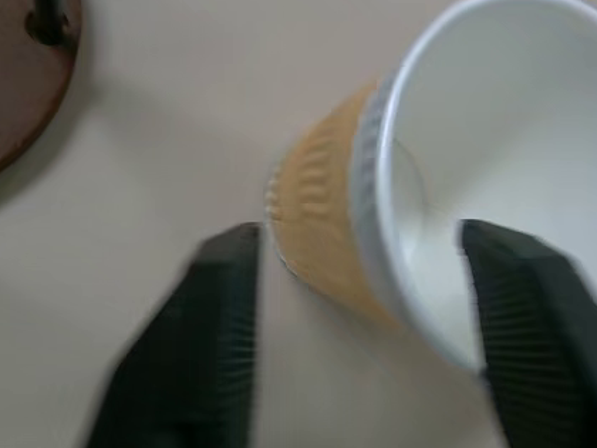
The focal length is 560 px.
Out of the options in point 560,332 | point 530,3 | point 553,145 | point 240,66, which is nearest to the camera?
point 560,332

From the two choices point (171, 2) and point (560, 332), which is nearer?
point (560, 332)

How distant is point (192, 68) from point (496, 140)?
91mm

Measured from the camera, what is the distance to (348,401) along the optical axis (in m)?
0.18

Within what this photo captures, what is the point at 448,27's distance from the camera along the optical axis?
106mm

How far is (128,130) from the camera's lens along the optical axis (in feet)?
0.52

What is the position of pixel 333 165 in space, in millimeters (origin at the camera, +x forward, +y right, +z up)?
(109, 7, 11)

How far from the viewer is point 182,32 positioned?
165mm

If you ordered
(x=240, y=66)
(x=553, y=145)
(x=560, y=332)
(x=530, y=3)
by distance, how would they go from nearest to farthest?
(x=560, y=332) → (x=530, y=3) → (x=553, y=145) → (x=240, y=66)

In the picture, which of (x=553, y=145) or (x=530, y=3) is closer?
(x=530, y=3)

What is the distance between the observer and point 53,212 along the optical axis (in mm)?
149

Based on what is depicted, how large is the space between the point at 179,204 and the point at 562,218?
105mm

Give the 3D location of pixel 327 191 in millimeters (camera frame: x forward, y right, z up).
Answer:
(112, 6, 7)

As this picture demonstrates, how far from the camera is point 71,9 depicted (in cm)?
14.7

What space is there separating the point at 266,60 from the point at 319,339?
0.296 feet

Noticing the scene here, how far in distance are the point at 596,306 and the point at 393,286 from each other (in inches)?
1.58

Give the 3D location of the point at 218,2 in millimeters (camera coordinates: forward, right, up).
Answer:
(171, -25, 70)

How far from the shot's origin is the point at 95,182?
15.4cm

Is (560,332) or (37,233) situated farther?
(37,233)

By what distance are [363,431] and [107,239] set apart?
0.312 ft

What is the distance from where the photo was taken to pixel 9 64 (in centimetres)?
14.0

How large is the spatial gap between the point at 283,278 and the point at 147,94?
2.71 inches

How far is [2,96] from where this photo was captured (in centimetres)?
13.9
